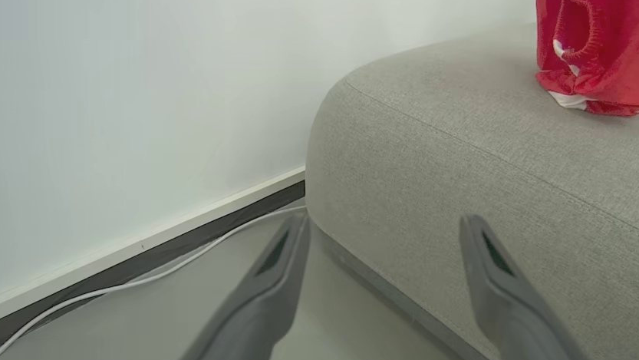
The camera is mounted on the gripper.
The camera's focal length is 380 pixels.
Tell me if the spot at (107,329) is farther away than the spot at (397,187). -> yep
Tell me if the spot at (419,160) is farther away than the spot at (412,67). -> nope
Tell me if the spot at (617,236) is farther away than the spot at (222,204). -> nope
